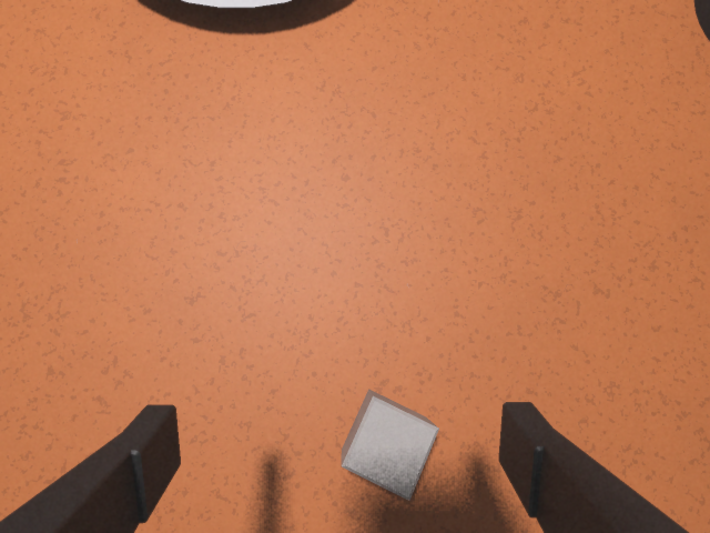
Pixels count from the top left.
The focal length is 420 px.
Operator: Along the viewing direction, how far away is the block located at (388, 444), in centimetres?
Robot: 16.4 cm
Operator: Tell me the distance between pixel (298, 382) and pixel (141, 58). Measure in centimetres.
Robot: 19.1 cm
Operator: If I'm looking through this camera, how far away is pixel (434, 280), in centimetres?
Robot: 20.7 cm
Operator: which is nearer, pixel (141, 58) or pixel (125, 388)
Robot: Pixel (125, 388)
Operator: Estimate, in the real 3D scene, the distance from pixel (125, 388) to the block located at (388, 444). Measure in centimetres.
Robot: 12.4 cm
Operator: I want to know how far pixel (298, 382) is from the camera. Measure in centimetres.
Robot: 19.6 cm
Operator: what's the real distance pixel (242, 442) to pixel (47, 317)
Measure in centimetres.
Robot: 11.1 cm
